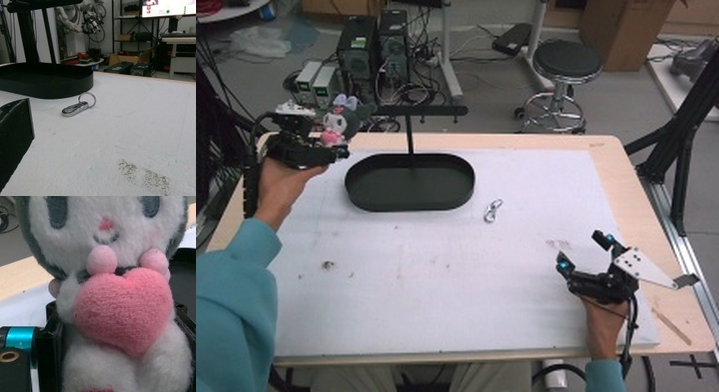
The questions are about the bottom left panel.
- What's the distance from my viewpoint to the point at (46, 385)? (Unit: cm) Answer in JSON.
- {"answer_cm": 7.3}
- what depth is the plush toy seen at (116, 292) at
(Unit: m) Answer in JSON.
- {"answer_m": 0.054}
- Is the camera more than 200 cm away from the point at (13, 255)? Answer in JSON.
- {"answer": false}
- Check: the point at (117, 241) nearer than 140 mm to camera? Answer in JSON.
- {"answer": true}
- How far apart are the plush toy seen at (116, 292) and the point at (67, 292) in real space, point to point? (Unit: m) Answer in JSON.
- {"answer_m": 0.016}
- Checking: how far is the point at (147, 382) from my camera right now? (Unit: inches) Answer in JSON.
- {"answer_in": 2.1}
